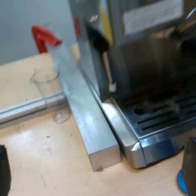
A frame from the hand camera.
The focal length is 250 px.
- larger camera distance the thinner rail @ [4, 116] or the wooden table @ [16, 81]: wooden table
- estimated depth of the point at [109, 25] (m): 0.272
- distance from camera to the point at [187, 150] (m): 0.115
